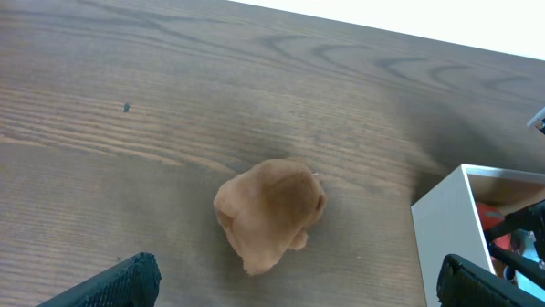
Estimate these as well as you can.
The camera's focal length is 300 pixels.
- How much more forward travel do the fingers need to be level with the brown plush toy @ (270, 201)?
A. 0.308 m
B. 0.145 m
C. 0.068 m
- B
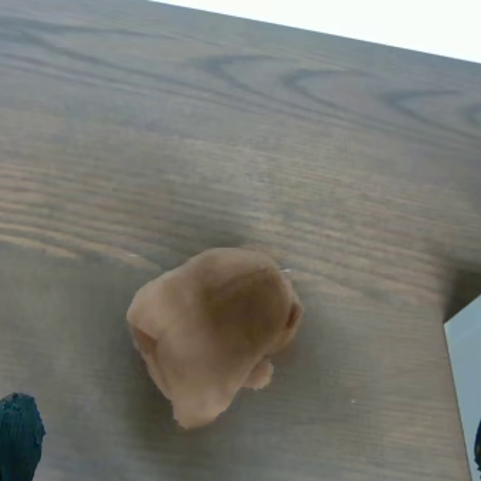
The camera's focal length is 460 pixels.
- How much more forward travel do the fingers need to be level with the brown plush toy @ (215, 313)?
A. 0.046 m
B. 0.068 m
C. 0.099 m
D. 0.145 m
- D
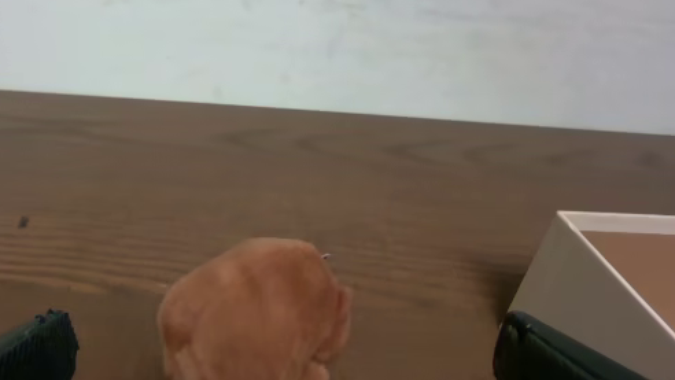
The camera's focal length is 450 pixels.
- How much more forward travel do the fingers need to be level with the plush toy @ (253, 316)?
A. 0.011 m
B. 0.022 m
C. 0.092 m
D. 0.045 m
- C
